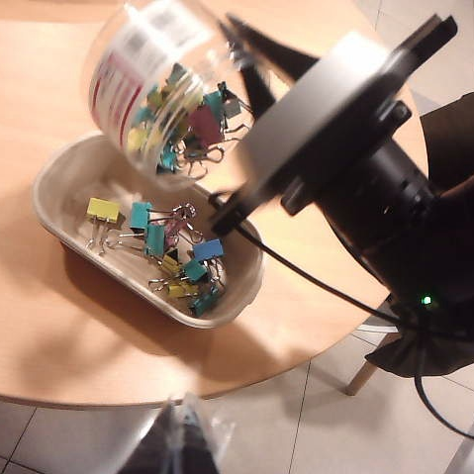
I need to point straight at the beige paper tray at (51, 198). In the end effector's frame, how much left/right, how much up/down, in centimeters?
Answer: left: 12.4; down: 6.3
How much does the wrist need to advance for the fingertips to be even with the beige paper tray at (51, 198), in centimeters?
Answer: 25.6
